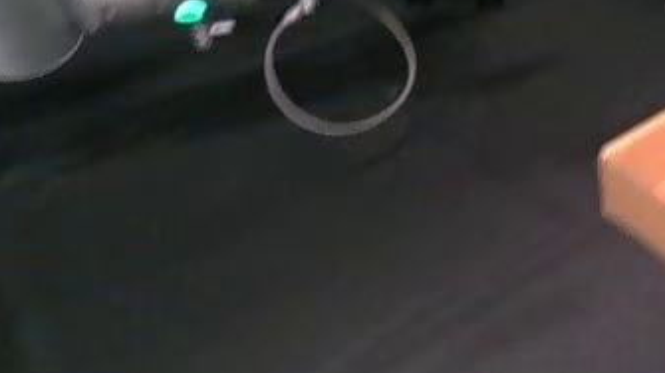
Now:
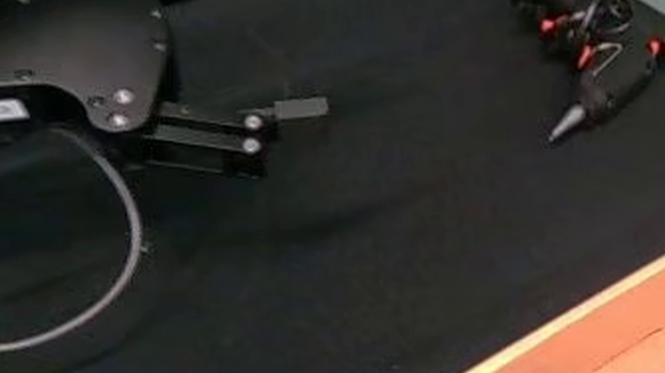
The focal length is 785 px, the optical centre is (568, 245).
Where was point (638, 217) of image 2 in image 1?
out of view
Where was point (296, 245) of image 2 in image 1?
[498, 85]
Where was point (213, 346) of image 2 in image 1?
[461, 144]
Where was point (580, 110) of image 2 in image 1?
out of view
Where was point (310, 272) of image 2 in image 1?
[513, 100]
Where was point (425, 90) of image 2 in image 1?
out of view
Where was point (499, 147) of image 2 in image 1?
[627, 17]
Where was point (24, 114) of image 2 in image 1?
out of view
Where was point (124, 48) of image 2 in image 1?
out of view
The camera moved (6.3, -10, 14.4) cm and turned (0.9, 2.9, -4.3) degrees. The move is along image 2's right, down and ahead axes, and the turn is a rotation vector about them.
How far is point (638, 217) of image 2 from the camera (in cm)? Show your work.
Same point in image 1: out of view, so can't triangulate
Depth by eye ≈ 38.9 cm
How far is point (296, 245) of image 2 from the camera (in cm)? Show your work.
Same point in image 1: (498, 85)
Lens distortion: small
With the camera's turn undone = (498, 85) rotated by (-0.9, -2.9, 4.3) degrees = (470, 91)
Parallax in x = 470 - 296 = 174 px
Pixels from centre = 470 - 568 = -98 px
Depth = (focal length × move right - pixels from centre × move ahead) / parallax = (785 × 6.3 - (-98) × 14.4) / 174 = (4945.5 - (-1411.2)) / 174 = 6356.7 / 174 = 36.5 cm
